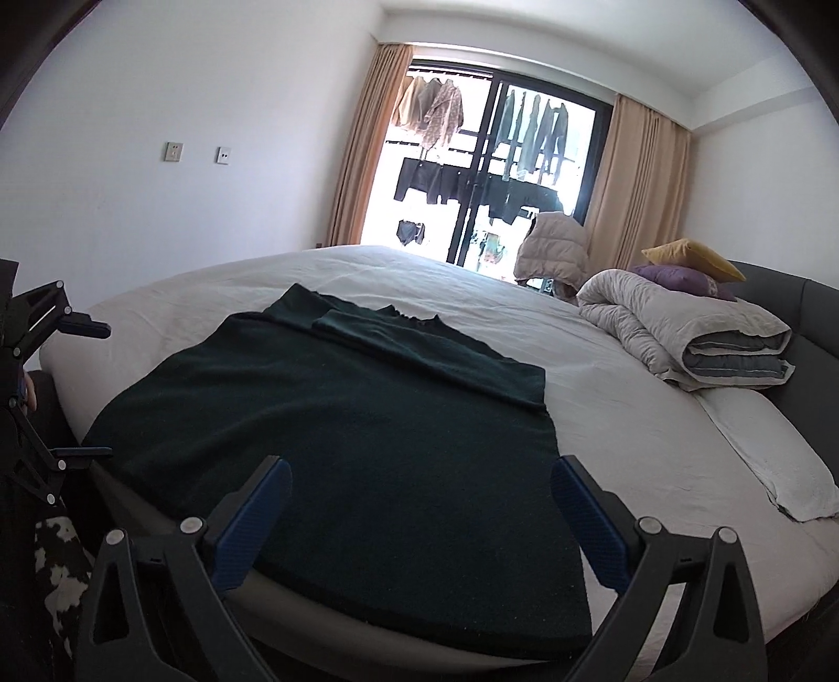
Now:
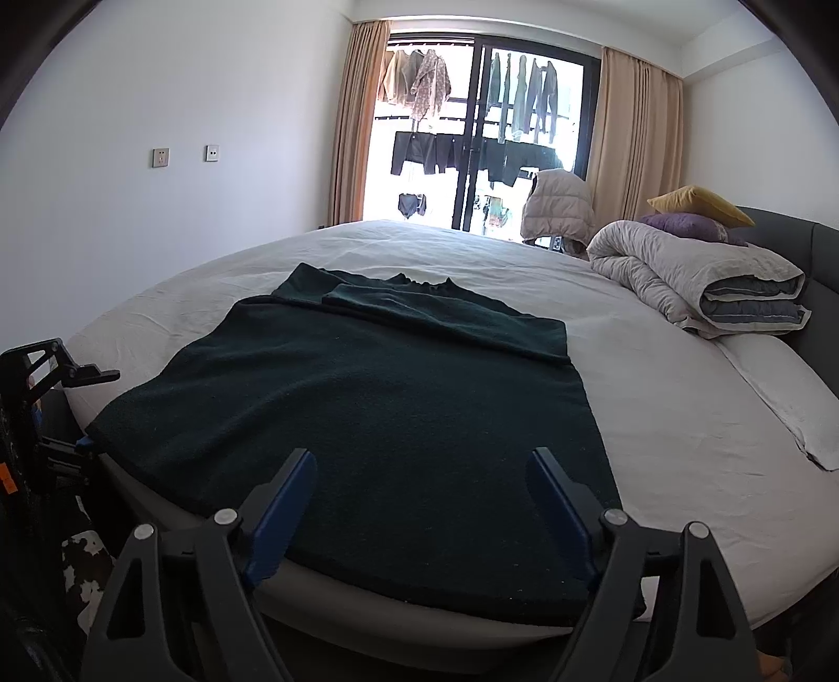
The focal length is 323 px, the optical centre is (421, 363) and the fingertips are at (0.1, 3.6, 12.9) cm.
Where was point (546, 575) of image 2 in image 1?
[500, 610]
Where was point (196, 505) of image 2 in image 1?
[176, 512]
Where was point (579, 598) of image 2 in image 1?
[531, 633]
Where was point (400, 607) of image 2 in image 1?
[361, 626]
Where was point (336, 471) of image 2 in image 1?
[312, 495]
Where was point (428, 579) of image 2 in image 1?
[389, 603]
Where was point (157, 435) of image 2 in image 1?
[143, 439]
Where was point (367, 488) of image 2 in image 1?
[340, 514]
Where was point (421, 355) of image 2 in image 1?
[401, 391]
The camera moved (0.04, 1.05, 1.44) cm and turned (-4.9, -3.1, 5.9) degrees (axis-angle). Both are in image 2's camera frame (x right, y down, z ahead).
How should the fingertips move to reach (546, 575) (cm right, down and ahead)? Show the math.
In image 1: (500, 610)
Lens distortion: too large to triangulate
Estimated depth ~ 15.4 cm
Right of the camera ~ 7.6 cm
Down from the camera ~ 12.9 cm
Offset = (right, down, depth) - fingertips = (7.6, 12.9, 15.4) - (0.1, 3.6, 12.9) = (7.5, 9.3, 2.5) cm
Between the fingers? no
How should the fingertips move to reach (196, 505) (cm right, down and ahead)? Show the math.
In image 1: (176, 512)
Lens distortion: too large to triangulate
Estimated depth ~ 15.9 cm
Right of the camera ~ -14.8 cm
Down from the camera ~ 9.4 cm
Offset = (right, down, depth) - fingertips = (-14.8, 9.4, 15.9) - (0.1, 3.6, 12.9) = (-14.9, 5.8, 3.0) cm
Between the fingers? no
